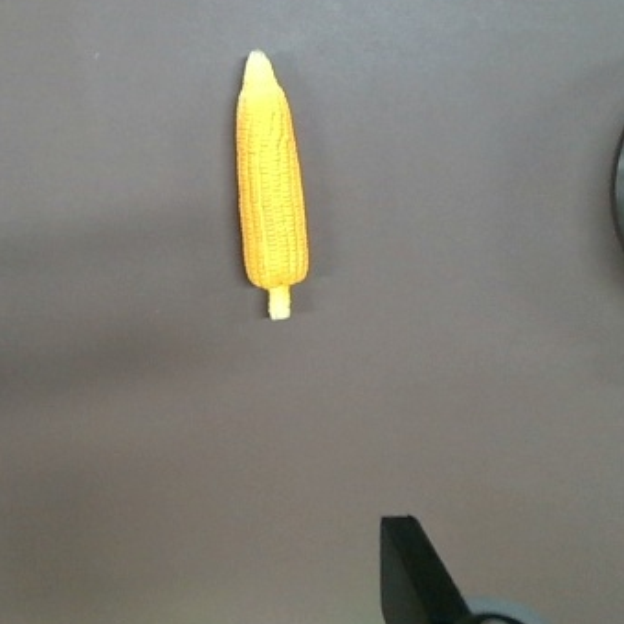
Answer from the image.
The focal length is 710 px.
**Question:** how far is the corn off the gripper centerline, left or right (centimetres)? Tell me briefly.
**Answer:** Measured left/right from the fingertips, the corn sits 5.4 cm to the right.

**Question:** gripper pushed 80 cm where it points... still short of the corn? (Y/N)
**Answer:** N

